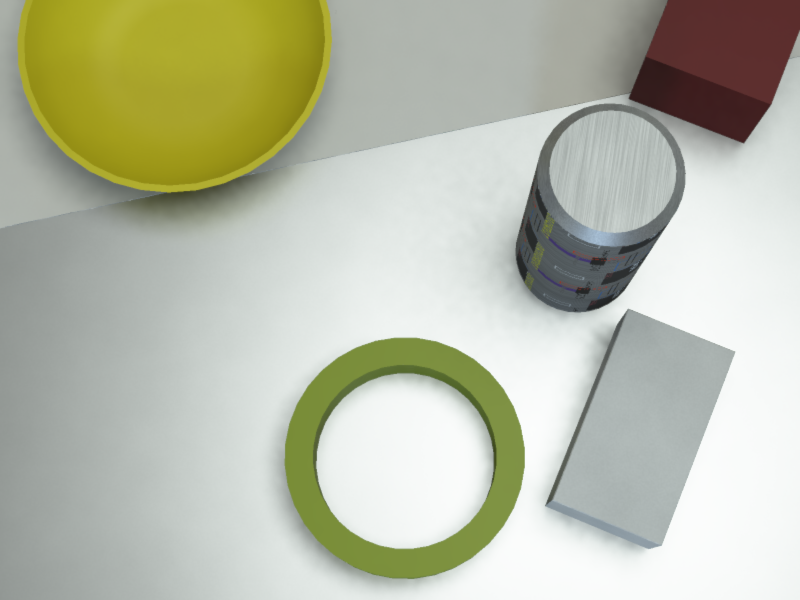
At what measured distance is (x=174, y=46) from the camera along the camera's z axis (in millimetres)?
703

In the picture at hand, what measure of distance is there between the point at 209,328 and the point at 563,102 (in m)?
0.19

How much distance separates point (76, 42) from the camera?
69.6 cm

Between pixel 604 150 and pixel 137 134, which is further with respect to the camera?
pixel 137 134

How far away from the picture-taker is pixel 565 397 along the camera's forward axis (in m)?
0.68

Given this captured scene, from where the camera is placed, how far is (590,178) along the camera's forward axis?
55.6 centimetres

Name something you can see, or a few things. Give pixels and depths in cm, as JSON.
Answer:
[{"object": "block", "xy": [640, 429], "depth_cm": 63.6}]

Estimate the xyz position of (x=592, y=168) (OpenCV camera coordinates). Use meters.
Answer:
(0.068, -0.047, 0.557)

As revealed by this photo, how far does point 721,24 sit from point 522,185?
111mm

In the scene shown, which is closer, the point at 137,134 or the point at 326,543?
the point at 326,543

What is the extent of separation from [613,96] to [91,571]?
0.31 m

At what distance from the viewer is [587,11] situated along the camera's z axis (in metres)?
0.71

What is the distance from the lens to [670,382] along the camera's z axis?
639 mm

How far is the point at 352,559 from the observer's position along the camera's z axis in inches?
25.18

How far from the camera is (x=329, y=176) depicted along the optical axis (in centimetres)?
69.6

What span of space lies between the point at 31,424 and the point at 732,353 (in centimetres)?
29.9

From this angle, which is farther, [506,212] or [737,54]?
[506,212]

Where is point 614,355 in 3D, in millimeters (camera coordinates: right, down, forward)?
(88, 23, 642)
